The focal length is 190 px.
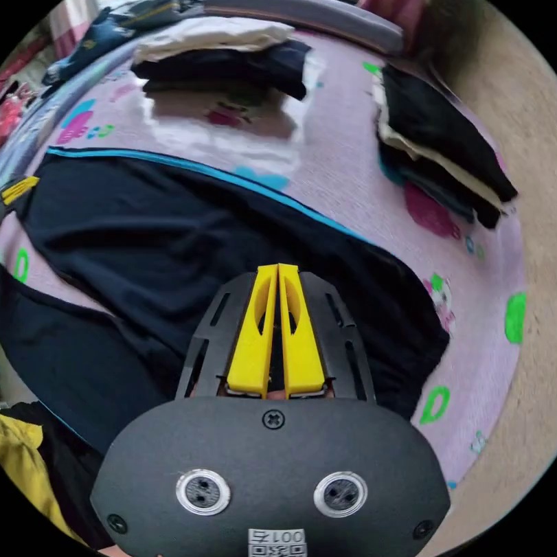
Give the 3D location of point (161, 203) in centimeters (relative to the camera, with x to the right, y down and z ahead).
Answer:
(-16.6, -10.5, 23.1)

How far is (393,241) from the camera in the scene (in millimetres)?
270

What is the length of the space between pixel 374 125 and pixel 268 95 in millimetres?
236

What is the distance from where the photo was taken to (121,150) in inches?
9.30

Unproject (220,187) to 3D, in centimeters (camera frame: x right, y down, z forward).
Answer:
(-7.9, -12.4, 24.1)

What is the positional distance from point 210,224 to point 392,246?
27.0cm

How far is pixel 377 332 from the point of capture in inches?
9.28

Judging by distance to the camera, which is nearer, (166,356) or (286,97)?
(166,356)

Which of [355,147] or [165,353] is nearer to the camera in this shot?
[165,353]

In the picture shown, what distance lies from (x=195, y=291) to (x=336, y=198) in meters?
0.238

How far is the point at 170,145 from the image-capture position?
249 mm

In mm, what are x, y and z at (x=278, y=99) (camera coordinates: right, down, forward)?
(4, -358, 287)

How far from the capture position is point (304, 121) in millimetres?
285

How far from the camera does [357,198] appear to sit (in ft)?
0.895

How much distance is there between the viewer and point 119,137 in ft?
0.786

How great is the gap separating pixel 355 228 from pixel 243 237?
0.161 metres

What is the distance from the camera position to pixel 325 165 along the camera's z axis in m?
0.275

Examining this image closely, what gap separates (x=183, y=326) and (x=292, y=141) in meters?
0.324

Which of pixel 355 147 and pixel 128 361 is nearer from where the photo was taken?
pixel 128 361

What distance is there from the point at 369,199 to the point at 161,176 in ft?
1.089

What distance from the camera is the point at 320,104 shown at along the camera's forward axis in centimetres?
29.8
